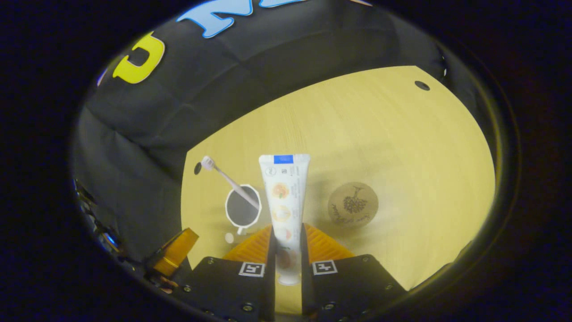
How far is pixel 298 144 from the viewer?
0.35 m

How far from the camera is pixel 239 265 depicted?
0.06 meters

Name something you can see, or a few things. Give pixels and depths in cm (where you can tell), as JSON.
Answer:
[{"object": "counter", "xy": [379, 133], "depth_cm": 26.8}, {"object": "cup", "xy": [242, 209]}, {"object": "coaster", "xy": [353, 203], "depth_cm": 24.2}, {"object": "toothbrush", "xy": [228, 178]}]

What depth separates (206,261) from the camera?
0.200 ft

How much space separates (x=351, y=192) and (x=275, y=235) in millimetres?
191

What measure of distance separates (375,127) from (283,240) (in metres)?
0.32

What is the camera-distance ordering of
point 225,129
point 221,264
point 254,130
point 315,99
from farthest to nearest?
point 225,129, point 254,130, point 315,99, point 221,264

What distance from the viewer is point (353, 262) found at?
0.06 meters

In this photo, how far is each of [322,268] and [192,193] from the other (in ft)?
2.04

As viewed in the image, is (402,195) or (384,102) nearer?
(402,195)

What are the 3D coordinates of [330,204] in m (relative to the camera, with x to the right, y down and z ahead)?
(0.086, 0.089, 0.263)

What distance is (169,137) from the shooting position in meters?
0.60

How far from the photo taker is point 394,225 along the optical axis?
187 millimetres

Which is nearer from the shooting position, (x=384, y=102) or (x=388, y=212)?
(x=388, y=212)

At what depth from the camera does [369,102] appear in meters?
0.31

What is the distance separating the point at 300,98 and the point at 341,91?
135mm

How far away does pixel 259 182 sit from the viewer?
35.9 cm

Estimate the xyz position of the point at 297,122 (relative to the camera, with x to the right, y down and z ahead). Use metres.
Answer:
(0.030, -0.132, 0.384)
